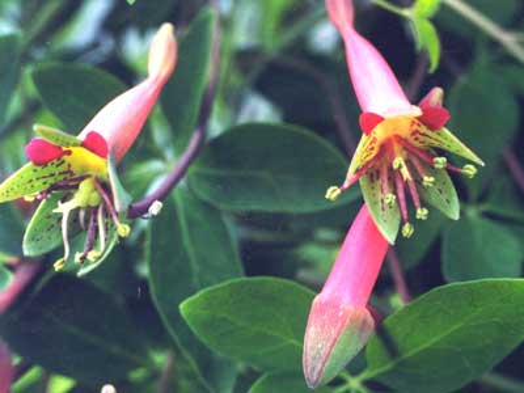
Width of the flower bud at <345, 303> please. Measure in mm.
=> 10 mm
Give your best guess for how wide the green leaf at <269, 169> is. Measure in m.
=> It's about 0.017 m across.
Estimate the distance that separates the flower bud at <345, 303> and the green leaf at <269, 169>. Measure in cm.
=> They're about 5.6 cm apart.
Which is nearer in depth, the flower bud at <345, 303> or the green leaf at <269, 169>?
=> Should be the flower bud.
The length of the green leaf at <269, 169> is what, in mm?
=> around 30 mm
